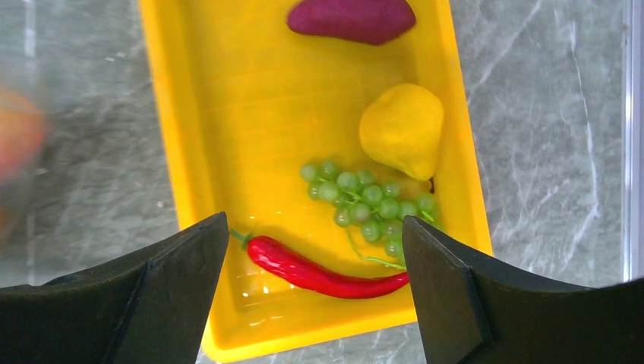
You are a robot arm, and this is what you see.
To place a cup beside the yellow fruit at x=401, y=120 on the side away from the red chili at x=271, y=255, should it go right or left of the yellow fruit at x=401, y=120 in the image?
Answer:
Right.
Turn the photo upside down with a half-turn. Is the yellow fruit at x=401, y=120 then to the right or left of the red chili at x=271, y=255?
Answer:
Left.
